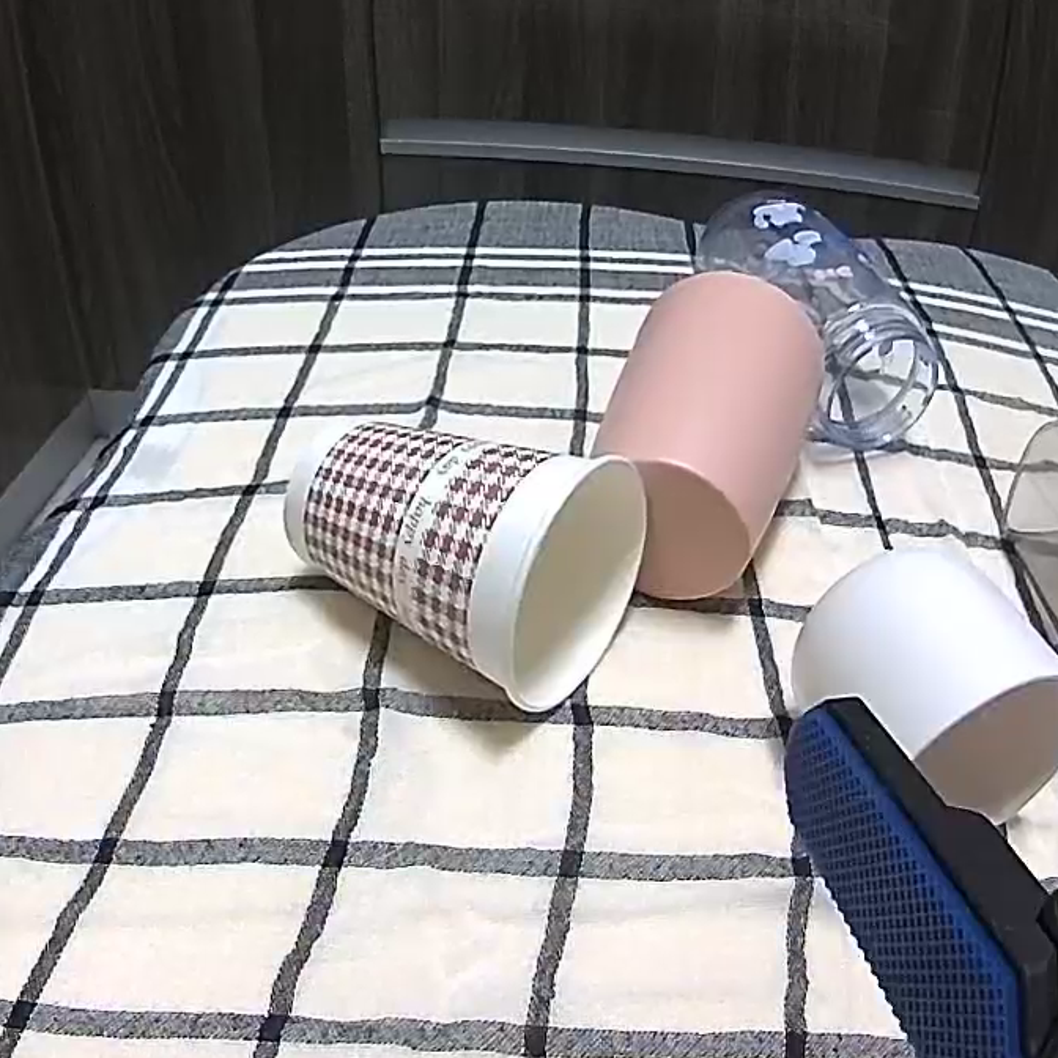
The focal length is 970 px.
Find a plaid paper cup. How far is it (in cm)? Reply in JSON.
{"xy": [507, 554], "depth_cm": 23.8}
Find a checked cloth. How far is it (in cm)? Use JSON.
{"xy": [340, 1030], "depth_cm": 19.0}
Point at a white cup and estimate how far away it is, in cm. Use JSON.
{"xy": [918, 639], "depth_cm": 20.7}
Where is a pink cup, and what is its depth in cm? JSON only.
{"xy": [717, 391], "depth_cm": 29.5}
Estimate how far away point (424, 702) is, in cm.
27.3
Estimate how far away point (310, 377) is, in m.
0.42
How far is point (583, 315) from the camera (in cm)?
46.7
